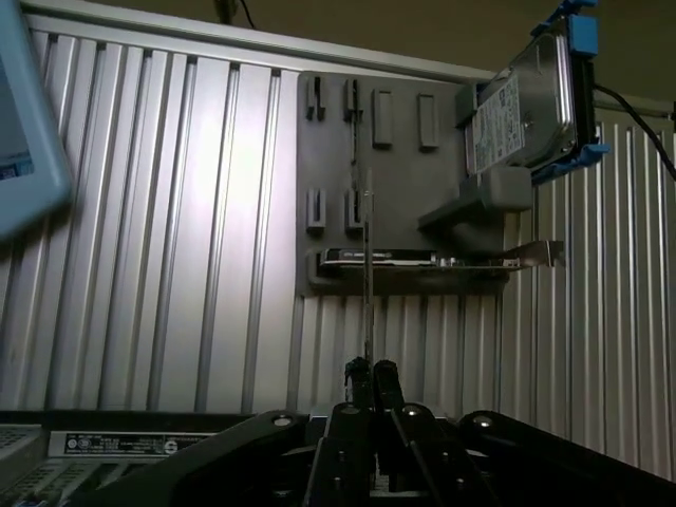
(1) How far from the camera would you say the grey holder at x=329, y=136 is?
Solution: About 39.0 centimetres
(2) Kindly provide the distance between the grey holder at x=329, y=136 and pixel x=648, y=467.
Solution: About 46.4 centimetres
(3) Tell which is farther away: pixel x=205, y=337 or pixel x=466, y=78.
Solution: Pixel x=466, y=78
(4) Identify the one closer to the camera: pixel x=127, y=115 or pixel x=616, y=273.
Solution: Pixel x=127, y=115
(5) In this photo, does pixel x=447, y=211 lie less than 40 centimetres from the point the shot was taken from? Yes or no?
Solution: Yes
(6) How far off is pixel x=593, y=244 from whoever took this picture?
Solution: About 44.1 centimetres
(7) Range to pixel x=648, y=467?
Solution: About 42.2 centimetres
